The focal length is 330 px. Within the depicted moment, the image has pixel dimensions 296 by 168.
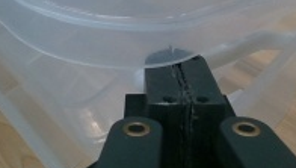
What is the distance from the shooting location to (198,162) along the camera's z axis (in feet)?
0.272

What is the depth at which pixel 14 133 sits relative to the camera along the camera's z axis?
28.6 cm

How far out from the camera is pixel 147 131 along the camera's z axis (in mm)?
73

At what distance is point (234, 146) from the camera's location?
67 millimetres

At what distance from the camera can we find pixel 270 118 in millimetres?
238

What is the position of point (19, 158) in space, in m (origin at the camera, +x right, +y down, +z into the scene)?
(-0.105, 0.060, 0.271)

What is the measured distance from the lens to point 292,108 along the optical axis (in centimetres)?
26.3

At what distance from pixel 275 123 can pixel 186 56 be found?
0.170m

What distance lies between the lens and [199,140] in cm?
8.1

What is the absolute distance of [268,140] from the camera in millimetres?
70

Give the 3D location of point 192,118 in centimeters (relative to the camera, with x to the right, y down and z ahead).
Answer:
(1.1, 0.8, 8.0)

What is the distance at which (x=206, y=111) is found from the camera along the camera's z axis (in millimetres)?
80

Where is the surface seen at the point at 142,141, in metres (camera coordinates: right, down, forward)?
(-0.001, 0.012, 0.069)
